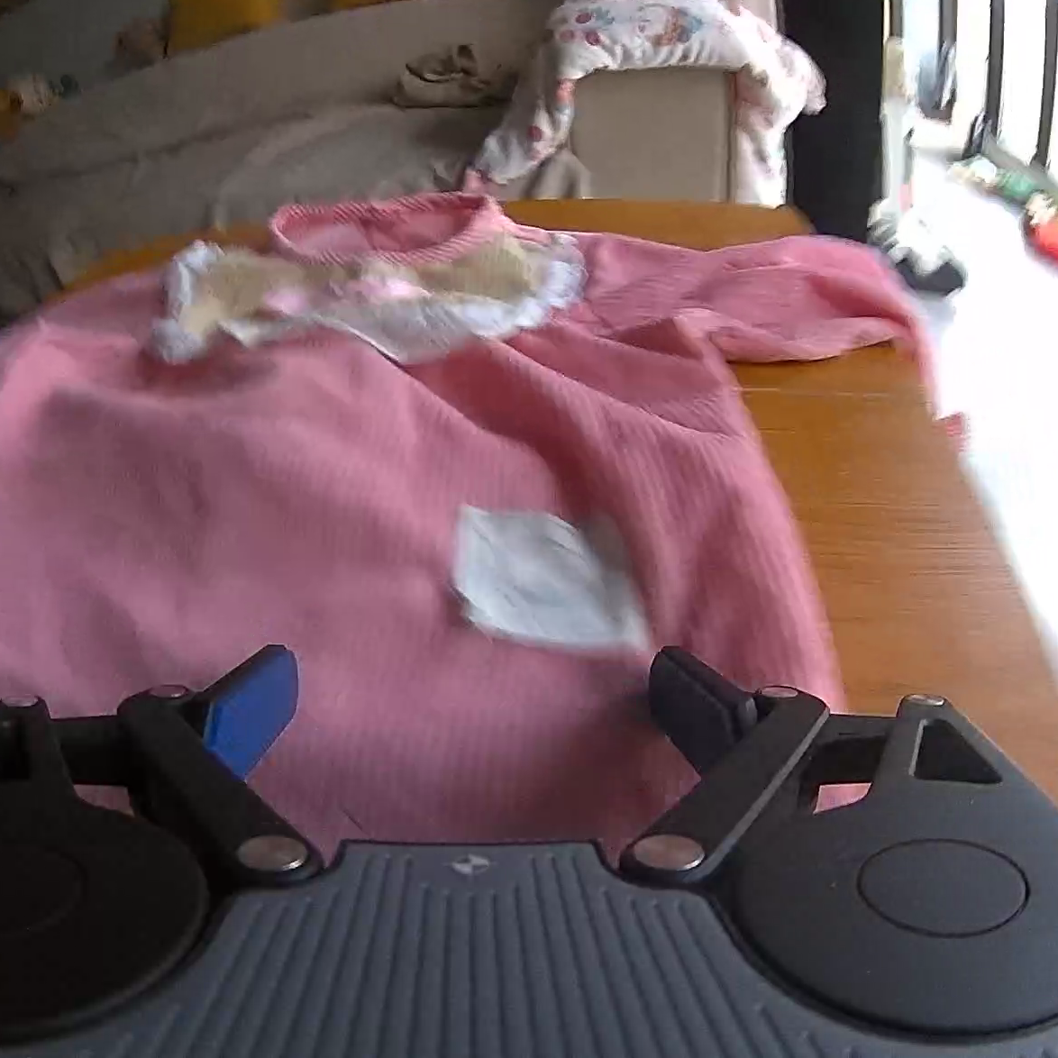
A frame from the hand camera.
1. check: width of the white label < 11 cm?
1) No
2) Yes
2
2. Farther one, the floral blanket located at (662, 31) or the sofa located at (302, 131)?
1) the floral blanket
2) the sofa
2
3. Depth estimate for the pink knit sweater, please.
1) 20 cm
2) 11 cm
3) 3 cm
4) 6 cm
1
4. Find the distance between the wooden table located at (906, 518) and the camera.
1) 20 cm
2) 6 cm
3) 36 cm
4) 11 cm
1
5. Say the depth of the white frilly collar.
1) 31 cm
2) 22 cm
1
